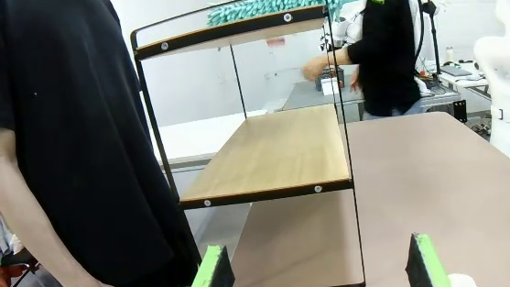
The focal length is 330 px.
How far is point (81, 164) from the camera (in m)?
0.46
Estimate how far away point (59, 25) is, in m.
0.41
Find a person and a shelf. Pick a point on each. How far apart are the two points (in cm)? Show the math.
Person: pixel (64, 108), depth ≈ 43.0 cm
Shelf: pixel (274, 154), depth ≈ 46.5 cm
Gap across the image ≈ 33.9 cm
Depth gap = 46.5 − 43.0 = 3.5 cm
Straight-line distance = √(gap across the image² + depth gap²) = √(33.9² + 3.5²) = 34.1 cm
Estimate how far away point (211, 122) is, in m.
1.58
